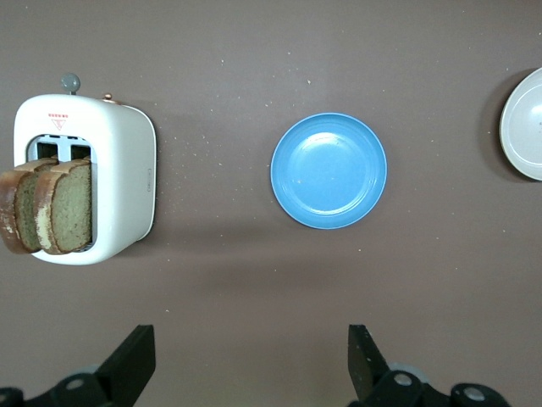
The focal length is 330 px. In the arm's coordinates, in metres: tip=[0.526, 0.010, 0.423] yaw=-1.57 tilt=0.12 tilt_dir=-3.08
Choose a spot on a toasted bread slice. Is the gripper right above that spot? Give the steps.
Toasted bread slice: at (18, 182)
Where the gripper would land: (266, 193)
Gap right in the picture ~ -0.261 m
Gap up in the picture ~ 0.054 m
Picture right, in the arm's axes = (cos(yaw), sin(yaw)) = (cos(-1.57), sin(-1.57)) = (0.001, -1.000)
Picture up, in the arm's axes = (-sin(yaw), cos(yaw)) = (1.000, 0.001)
Move = gap right * picture right + gap up * picture up = -0.261 * (0.001, -1.000) + 0.054 * (1.000, 0.001) = (0.054, 0.261) m
Goal = tip + move = (0.526, 0.010) + (0.054, 0.261) = (0.580, 0.271) m
Distance to move = sqrt(0.054**2 + 0.261**2) = 0.267 m
Lined up (within 0.02 m)? 0.267 >= 0.02, so no
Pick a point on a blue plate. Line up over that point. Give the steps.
Blue plate: at (328, 163)
Where the gripper would land: (266, 193)
Gap right in the picture ~ 0.108 m
Gap up in the picture ~ 0.053 m
Picture right, in the arm's axes = (cos(yaw), sin(yaw)) = (cos(-1.57), sin(-1.57)) = (0.001, -1.000)
Picture up, in the arm's axes = (-sin(yaw), cos(yaw)) = (1.000, 0.001)
Move = gap right * picture right + gap up * picture up = 0.108 * (0.001, -1.000) + 0.053 * (1.000, 0.001) = (0.053, -0.108) m
Goal = tip + move = (0.526, 0.010) + (0.053, -0.108) = (0.579, -0.098) m
Distance to move = sqrt(0.053**2 + (-0.108)**2) = 0.120 m
Lined up already (within 0.02 m)? 0.120 >= 0.02, so no
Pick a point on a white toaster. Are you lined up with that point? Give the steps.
White toaster: at (66, 126)
Where the gripper would land: (266, 193)
Gap right in the picture ~ -0.243 m
Gap up in the picture ~ 0.114 m
Picture right, in the arm's axes = (cos(yaw), sin(yaw)) = (cos(-1.57), sin(-1.57)) = (0.001, -1.000)
Picture up, in the arm's axes = (-sin(yaw), cos(yaw)) = (1.000, 0.001)
Move = gap right * picture right + gap up * picture up = -0.243 * (0.001, -1.000) + 0.114 * (1.000, 0.001) = (0.114, 0.243) m
Goal = tip + move = (0.526, 0.010) + (0.114, 0.243) = (0.640, 0.253) m
Distance to move = sqrt(0.114**2 + 0.243**2) = 0.268 m
Lined up (within 0.02 m)? 0.268 >= 0.02, so no
